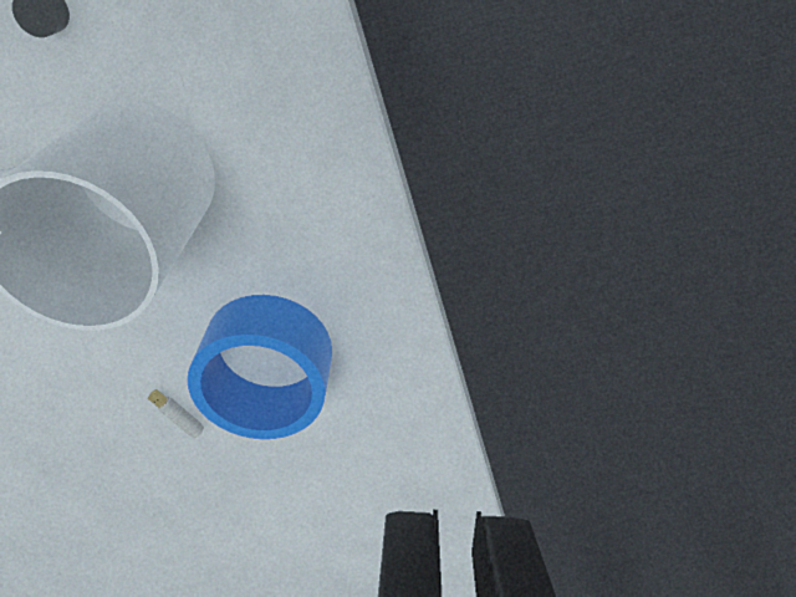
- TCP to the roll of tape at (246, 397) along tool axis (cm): 33.7
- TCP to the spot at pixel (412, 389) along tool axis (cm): 35.7
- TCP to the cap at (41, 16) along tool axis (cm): 30.3
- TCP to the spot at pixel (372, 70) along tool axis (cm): 34.2
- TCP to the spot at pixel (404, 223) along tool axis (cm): 33.6
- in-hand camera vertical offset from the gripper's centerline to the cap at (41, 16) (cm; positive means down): -6.0
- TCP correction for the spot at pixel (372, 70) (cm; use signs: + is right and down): -3.1, -3.0
